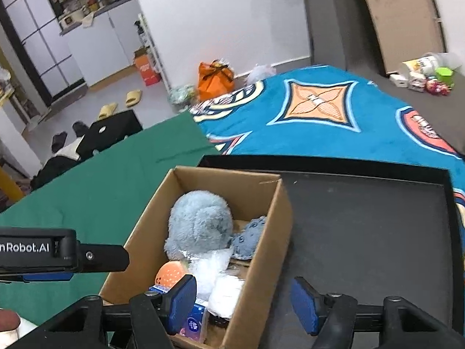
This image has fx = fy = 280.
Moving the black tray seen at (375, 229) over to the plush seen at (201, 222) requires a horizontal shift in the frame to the left.
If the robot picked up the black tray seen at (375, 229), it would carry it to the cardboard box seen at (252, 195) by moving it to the left in the frame.
